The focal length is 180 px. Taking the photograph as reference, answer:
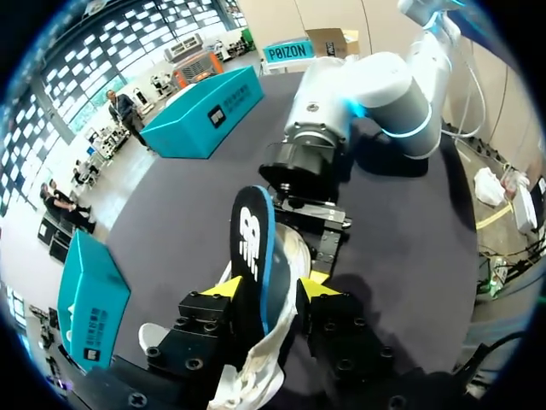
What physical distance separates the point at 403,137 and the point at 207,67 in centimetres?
323.7

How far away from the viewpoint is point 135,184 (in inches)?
93.41

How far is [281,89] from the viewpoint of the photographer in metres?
0.600

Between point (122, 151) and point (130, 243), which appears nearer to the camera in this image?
point (130, 243)

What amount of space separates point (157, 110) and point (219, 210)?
728.4cm

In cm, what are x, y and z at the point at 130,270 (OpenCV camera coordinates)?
(-36.0, 15.7, 33.8)

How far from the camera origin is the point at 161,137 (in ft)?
1.458

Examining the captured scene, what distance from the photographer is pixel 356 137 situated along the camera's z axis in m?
0.349

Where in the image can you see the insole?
(254, 248)

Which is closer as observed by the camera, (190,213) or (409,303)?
(409,303)

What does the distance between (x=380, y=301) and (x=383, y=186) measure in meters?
0.190

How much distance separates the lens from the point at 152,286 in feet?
0.972

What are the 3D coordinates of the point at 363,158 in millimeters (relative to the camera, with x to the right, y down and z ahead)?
(180, -99, 314)

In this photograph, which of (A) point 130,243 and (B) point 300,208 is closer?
(B) point 300,208

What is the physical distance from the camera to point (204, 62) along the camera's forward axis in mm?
2077

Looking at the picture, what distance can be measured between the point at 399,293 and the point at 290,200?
199 millimetres

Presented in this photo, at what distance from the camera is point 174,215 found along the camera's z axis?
383 mm

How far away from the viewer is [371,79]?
0.152m
